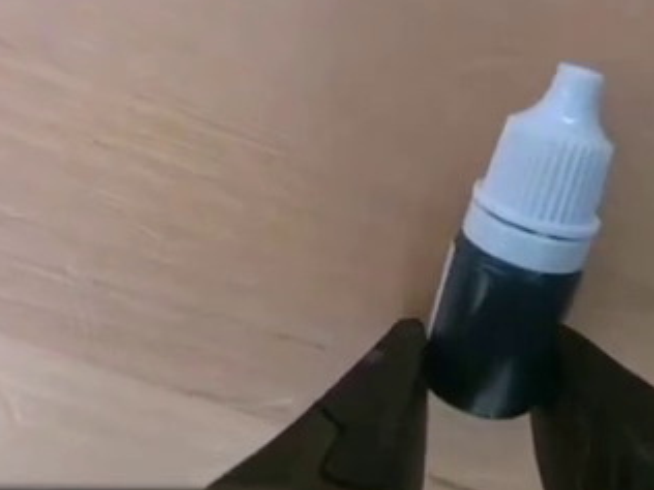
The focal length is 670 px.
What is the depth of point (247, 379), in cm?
11.8
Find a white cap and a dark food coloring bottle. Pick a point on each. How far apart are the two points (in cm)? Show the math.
White cap: pixel (541, 187), depth ≈ 9.0 cm
Dark food coloring bottle: pixel (514, 265), depth ≈ 9.2 cm
Gap across the image ≈ 1.1 cm
Depth gap = 9.2 - 9.0 = 0.2 cm
Distance = √(gap across the image² + depth gap²) = √(1.1² + 0.2²) = 1.1 cm
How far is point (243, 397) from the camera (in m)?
0.12
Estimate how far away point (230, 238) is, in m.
0.11
